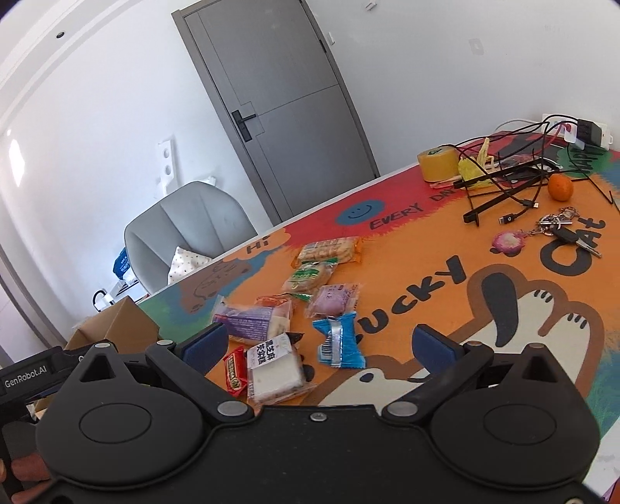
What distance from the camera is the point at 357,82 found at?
1521 millimetres

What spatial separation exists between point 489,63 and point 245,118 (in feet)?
4.96

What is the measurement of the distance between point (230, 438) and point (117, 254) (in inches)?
93.41

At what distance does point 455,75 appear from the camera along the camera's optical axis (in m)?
0.74

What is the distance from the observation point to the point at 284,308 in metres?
0.31

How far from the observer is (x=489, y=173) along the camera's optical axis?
41.2cm

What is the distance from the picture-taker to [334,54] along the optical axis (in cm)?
156.0

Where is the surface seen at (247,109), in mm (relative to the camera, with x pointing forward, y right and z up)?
(1663, -464, 947)

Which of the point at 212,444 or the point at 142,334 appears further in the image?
the point at 142,334

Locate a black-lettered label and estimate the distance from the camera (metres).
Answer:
(269,352), 0.260 metres

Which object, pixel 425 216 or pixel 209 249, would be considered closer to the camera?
pixel 425 216

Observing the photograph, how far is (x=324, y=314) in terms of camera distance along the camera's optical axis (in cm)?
30.0

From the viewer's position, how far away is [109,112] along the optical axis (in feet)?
4.65

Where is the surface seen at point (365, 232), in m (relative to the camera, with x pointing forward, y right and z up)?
(0.443, 0.072, 0.037)

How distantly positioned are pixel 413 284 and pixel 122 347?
1.165 feet

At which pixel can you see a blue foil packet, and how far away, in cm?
(337, 341), 24.6 cm

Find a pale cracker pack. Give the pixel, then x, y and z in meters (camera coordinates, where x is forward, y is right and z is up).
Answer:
[329, 250], at (0.390, 0.015, 0.008)

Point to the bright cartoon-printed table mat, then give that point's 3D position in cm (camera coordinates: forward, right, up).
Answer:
(445,310), at (25.4, 12.0, -5.2)

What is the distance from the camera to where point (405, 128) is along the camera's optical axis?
1301 millimetres

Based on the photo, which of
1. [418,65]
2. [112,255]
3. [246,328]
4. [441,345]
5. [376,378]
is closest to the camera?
[441,345]

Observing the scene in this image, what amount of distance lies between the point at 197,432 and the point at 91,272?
8.501ft

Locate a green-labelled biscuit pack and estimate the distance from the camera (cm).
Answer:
(307,277), 35.6 cm
